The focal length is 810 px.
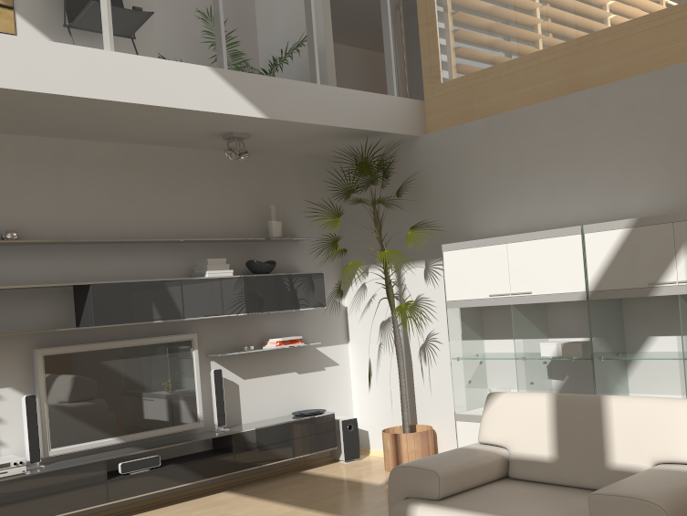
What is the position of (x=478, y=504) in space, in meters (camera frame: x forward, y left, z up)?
(3.62, -0.62, -1.12)

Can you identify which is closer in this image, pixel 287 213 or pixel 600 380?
pixel 600 380

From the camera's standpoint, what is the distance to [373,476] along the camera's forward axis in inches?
249

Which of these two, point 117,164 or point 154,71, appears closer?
point 154,71

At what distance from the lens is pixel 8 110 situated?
5.03 meters

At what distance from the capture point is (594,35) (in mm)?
5528

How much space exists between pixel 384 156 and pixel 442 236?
78 centimetres

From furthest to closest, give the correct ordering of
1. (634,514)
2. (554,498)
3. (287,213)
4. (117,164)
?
(287,213) → (117,164) → (554,498) → (634,514)

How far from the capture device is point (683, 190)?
16.2 feet

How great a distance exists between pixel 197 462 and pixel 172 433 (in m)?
0.31

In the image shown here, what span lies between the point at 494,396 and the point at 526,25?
3028 millimetres

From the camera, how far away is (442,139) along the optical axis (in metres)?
6.49

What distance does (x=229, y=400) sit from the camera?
6560 mm

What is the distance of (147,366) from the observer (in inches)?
238

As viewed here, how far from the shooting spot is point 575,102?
5539mm

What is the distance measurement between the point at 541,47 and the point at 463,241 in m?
1.56

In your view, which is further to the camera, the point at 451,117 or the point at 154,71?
the point at 451,117

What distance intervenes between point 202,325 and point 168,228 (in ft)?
2.64

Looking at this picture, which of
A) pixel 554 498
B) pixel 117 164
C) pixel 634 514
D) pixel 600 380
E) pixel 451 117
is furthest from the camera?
pixel 451 117

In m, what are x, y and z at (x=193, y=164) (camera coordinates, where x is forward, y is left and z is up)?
(6.56, 1.18, 0.74)

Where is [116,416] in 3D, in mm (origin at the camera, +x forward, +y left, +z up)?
(5846, 1620, -1137)

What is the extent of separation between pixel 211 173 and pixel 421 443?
2.75 m

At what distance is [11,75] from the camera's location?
460cm
